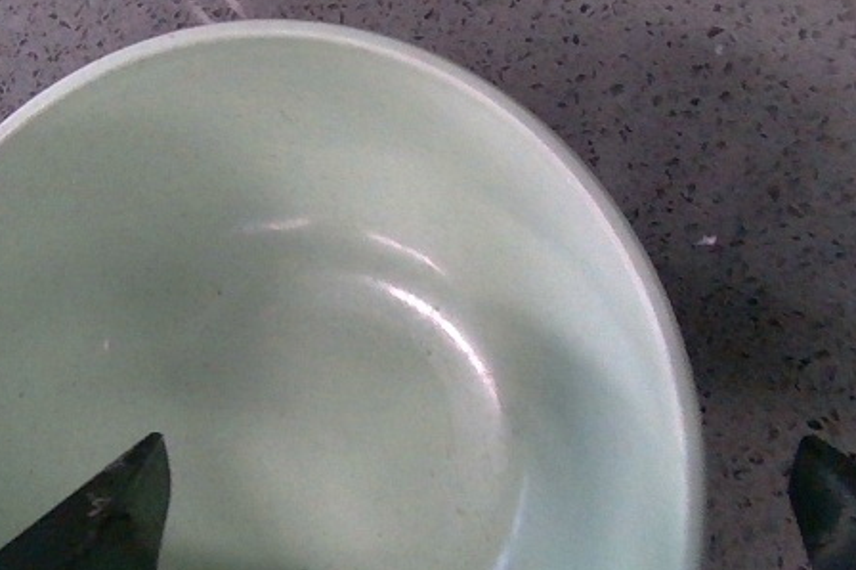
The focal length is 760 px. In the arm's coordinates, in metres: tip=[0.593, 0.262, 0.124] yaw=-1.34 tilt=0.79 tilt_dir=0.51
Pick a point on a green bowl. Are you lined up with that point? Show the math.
Green bowl: at (268, 408)
Where the gripper would land if lowered vertically: (510, 457)
Gap right in the image ≈ -0.053 m
Gap up in the image ≈ 0.010 m
Image right, in the arm's axes = (cos(yaw), sin(yaw)) = (cos(-1.34), sin(-1.34)) = (0.229, -0.973)
Image up, in the arm's axes = (-sin(yaw), cos(yaw)) = (0.973, 0.229)
Move = gap right × image right + gap up × image up = -0.053 × (0.229, -0.973) + 0.010 × (0.973, 0.229) = (-0.002, 0.054) m
Target = tip + move = (0.593, 0.262) + (-0.002, 0.054) = (0.591, 0.316) m
Length of the move = √((-0.002)² + 0.054²) = 0.054 m
Lined up (within 0.02 m)? 0.054 ≥ 0.02, so no
